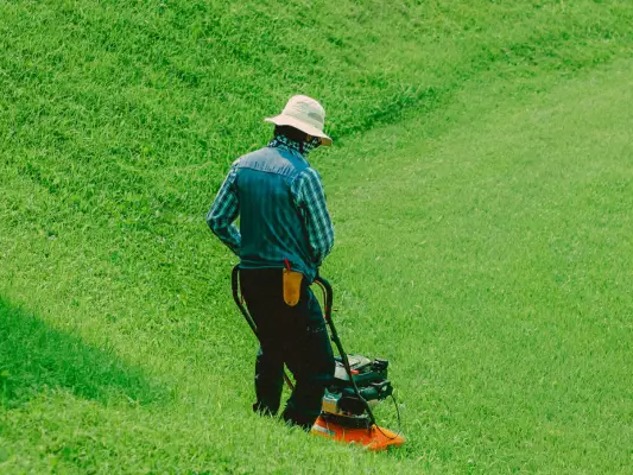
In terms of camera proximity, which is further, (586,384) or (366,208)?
(366,208)

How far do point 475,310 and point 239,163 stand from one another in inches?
277

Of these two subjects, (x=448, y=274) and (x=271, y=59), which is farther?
(x=271, y=59)

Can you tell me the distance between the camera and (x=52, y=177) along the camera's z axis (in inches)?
782

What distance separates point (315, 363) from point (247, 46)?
684 inches

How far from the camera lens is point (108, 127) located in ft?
74.2

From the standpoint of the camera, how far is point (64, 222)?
729 inches

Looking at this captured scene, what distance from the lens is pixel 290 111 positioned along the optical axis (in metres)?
12.3

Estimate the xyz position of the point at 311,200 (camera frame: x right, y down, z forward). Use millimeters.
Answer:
(-33, -256, 11915)

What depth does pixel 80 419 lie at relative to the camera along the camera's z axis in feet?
33.6

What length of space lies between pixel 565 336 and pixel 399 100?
13353mm

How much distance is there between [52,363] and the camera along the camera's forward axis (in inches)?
461

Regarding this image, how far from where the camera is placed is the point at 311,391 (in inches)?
488

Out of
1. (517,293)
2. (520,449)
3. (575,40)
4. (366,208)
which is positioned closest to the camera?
(520,449)

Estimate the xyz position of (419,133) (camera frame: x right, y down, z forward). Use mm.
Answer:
(1776, -1786, 29862)

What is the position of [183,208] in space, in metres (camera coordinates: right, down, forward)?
(-1.62, -0.35, 21.20)

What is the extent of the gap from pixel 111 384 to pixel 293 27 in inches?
802

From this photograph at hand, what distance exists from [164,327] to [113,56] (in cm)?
985

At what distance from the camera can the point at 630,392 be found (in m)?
16.3

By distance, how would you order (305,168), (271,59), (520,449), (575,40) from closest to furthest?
(305,168) < (520,449) < (271,59) < (575,40)

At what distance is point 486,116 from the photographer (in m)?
31.4

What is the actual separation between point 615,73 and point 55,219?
19.2 m

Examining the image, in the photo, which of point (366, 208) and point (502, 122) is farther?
point (502, 122)
